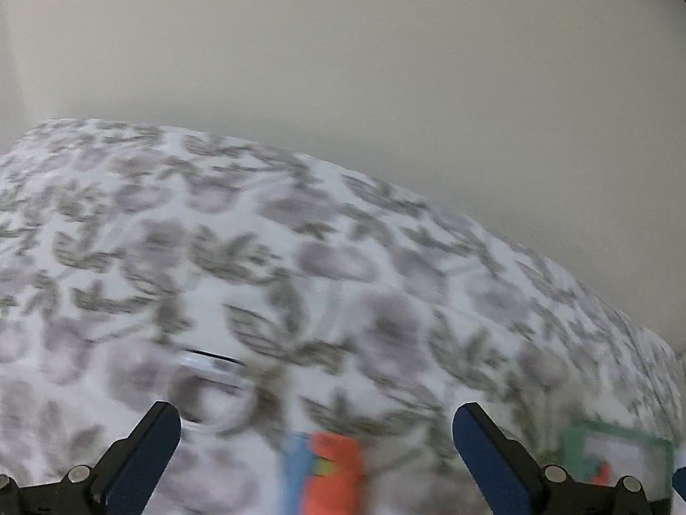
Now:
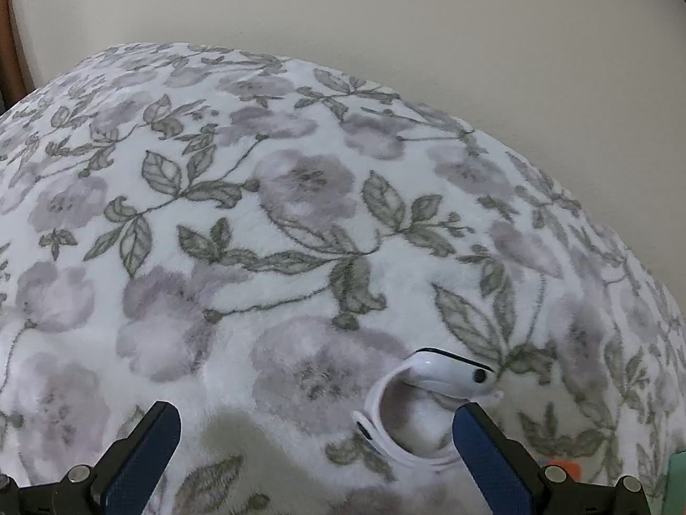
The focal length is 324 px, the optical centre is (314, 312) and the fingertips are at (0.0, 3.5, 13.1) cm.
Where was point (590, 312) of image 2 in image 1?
[401, 306]
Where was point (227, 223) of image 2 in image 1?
[98, 283]
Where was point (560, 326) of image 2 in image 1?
[358, 322]
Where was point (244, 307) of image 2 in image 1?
[105, 336]
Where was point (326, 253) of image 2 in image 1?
[155, 295]
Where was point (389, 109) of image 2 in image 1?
[236, 162]
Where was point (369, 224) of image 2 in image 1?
[187, 268]
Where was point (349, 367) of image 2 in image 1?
[159, 367]
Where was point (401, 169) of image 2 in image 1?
[226, 218]
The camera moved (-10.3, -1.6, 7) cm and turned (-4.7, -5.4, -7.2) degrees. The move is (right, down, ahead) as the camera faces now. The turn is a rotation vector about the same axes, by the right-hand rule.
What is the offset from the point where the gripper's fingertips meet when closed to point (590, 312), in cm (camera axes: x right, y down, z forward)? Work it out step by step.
Match in image 1: (401, 306)
Lens distortion: too large to triangulate
Depth by eye ~ 16.8 cm
Right of the camera ~ 19.7 cm
Down from the camera ~ 0.0 cm
From the fingertips = (right, down, depth) - fingertips = (19.7, 0.0, 16.8) - (0.0, 3.5, 13.1) = (19.7, -3.5, 3.7) cm
Would the fingertips close on that exact spot? no
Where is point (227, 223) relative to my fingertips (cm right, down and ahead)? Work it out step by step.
Match in image 1: (98, 283)
Lens distortion: too large to triangulate
Depth by eye ~ 17.0 cm
Right of the camera ~ -4.8 cm
Down from the camera ~ -4.9 cm
From the fingertips = (right, down, depth) - fingertips = (-4.8, -4.9, 17.0) - (0.0, 3.5, 13.1) = (-4.8, -8.4, 3.9) cm
Would the fingertips close on that exact spot? no
